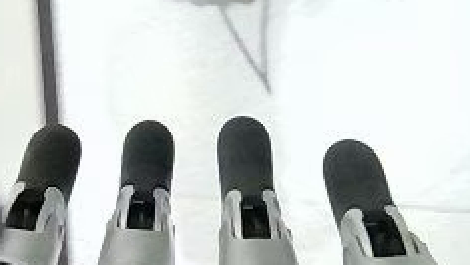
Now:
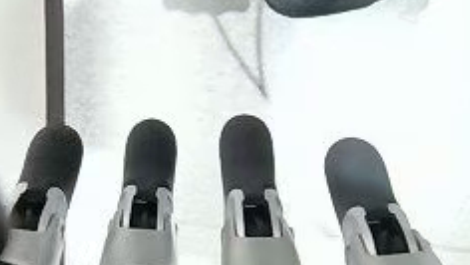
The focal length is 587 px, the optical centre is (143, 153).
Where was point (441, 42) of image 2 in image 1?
[428, 6]
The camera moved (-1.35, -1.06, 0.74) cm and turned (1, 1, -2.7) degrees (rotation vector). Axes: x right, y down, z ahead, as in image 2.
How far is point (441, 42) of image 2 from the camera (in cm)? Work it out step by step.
Match in image 1: (428, 6)
Lens distortion: small
With the camera's turn undone = (428, 6) rotated by (-1, -1, 2.7) degrees = (421, 31)
Parallax in x = 421 - 441 = -20 px
Pixels from centre = 421 - 143 = 278 px
Depth = (focal length * move right - pixels from centre * move ahead) / parallax = (587 * (-1.35) - 278 * 0.74) / (-20) = (-792.45 - 205.72) / (-20) = -998.17 / (-20) = 49.9 cm
